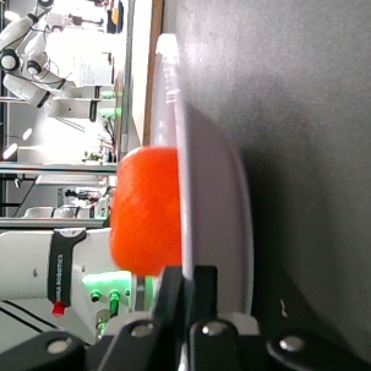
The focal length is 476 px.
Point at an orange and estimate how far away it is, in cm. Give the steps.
Pixel: (148, 211)
Opposite edges: (145, 147), (145, 276)
Size in the image = 276 − 147 = 129 px
True size ≈ 6.0 cm
Distance from the camera = focal length × true size / size in the image = 476 × 6.0 / 129 = 22.1 cm
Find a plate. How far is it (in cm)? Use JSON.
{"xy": [218, 190], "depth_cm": 17.4}
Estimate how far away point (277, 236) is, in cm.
20.1
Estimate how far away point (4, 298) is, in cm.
74.3
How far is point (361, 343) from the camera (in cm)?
13.4
